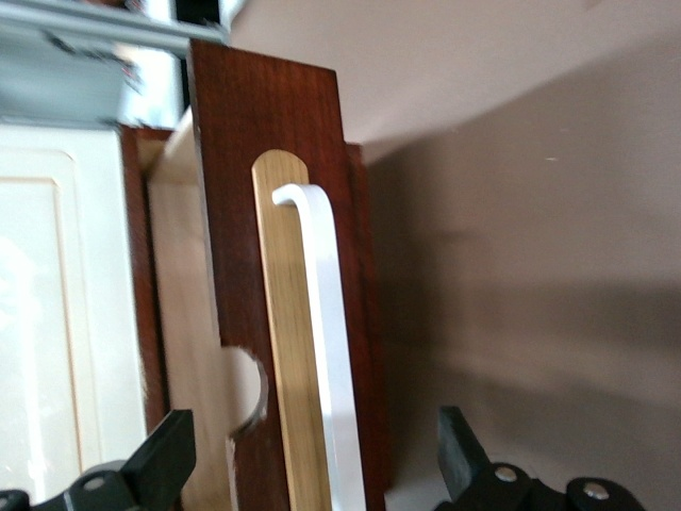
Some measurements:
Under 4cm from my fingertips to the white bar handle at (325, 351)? Yes.
